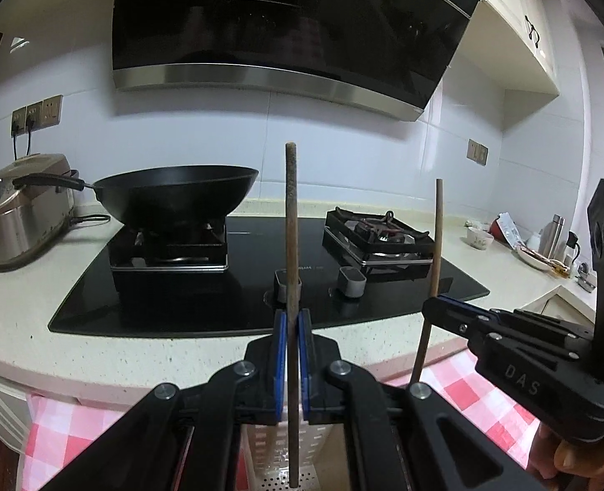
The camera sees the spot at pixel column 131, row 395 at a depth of 19 centimeters.
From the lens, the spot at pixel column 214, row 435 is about 5 centimeters away.
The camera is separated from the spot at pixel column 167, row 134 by 61 centimeters.
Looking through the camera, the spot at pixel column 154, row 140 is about 60 centimeters away.
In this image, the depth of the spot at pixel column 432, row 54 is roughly 52 centimeters.
